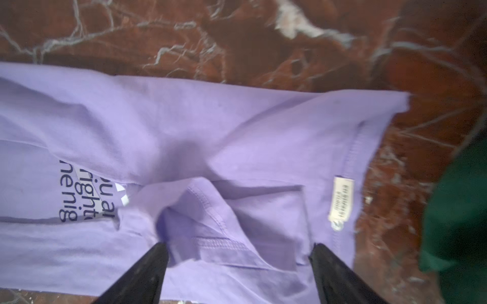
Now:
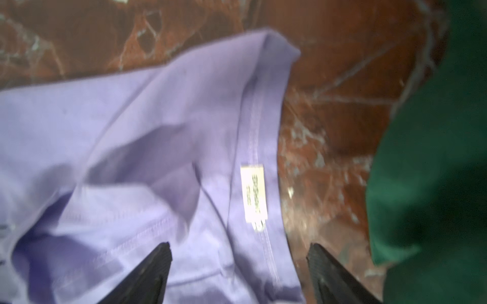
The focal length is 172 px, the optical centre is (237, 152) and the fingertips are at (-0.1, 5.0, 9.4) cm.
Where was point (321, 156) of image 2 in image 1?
[398, 175]
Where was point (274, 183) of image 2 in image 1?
[358, 194]
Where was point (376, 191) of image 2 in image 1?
[433, 211]
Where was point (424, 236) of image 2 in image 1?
[464, 253]
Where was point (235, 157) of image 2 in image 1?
[336, 168]
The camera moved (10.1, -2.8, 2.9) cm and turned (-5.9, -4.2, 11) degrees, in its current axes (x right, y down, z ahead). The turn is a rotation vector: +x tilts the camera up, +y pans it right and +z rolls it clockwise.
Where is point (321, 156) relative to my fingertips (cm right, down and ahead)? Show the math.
Match in image 1: (398, 175)
Lens distortion: small
Corrected for the turn = (398, 175) rotated by (5.9, 4.2, -11) degrees = (423, 124)
Parallax in x = 423 - 321 = 102 px
Pixels from centre = 423 - 237 = 186 px
Depth = (focal length × move right - pixels from centre × move ahead) / parallax = (172 × 10.1 - 186 × 2.9) / 102 = (1737.2 - 539.4) / 102 = 1197.8 / 102 = 11.7 cm
Right of the camera = (x - centre x) × depth / focal length = (321 - 237) × 11.7 / 172 = 5.7 cm
Down from the camera = (y - centre y) × depth / focal length = (156 - 152) × 11.7 / 172 = 0.3 cm
From the fingertips = (right, down, depth) - fingertips = (5.7, 0.3, 11.7) - (-0.1, 5.0, 9.4) = (5.8, -4.7, 2.3) cm
Would the fingertips close on that exact spot? no
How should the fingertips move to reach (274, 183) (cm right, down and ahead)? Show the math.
Match in image 1: (358, 194)
Lens distortion: small
Corrected for the turn = (358, 194) rotated by (5.9, 4.2, -11) degrees = (381, 152)
Parallax in x = 381 - 274 = 107 px
Pixels from centre = 381 - 237 = 144 px
Depth = (focal length × move right - pixels from centre × move ahead) / parallax = (172 × 10.1 - 144 × 2.9) / 107 = (1737.2 - 417.6) / 107 = 1319.6 / 107 = 12.3 cm
Right of the camera = (x - centre x) × depth / focal length = (274 - 237) × 12.3 / 172 = 2.6 cm
Down from the camera = (y - centre y) × depth / focal length = (183 - 152) × 12.3 / 172 = 2.2 cm
From the fingertips = (right, down, depth) - fingertips = (2.6, 2.2, 12.3) - (-0.1, 5.0, 9.4) = (2.7, -2.8, 2.9) cm
Would the fingertips close on that exact spot? no
